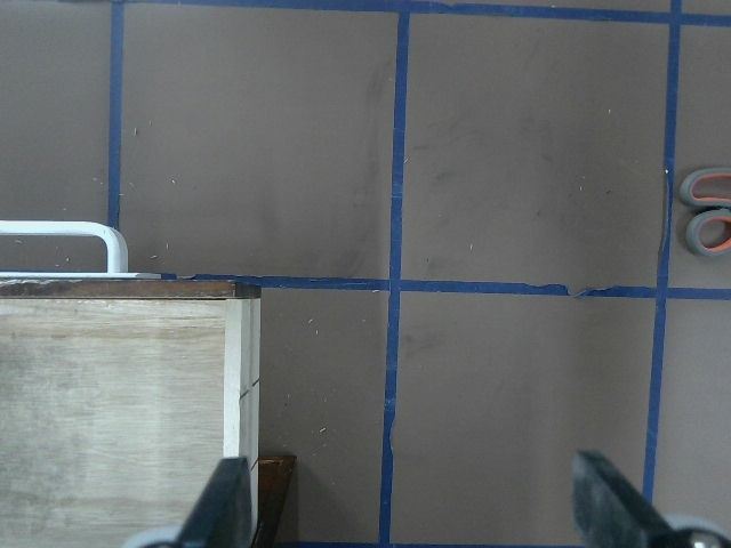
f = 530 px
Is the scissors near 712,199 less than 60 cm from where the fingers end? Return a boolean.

True

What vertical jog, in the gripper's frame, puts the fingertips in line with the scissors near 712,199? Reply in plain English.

Move the gripper 9.3 cm up.

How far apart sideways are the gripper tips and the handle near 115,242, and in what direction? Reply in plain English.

Close to 16.1 cm to the left.

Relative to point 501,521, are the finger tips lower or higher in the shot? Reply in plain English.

In the shot, the finger tips appear higher than point 501,521.

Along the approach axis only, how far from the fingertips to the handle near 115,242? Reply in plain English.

15.6 cm in the pointing direction.

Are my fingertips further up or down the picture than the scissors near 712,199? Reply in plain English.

In the picture, the fingertips appear further down.

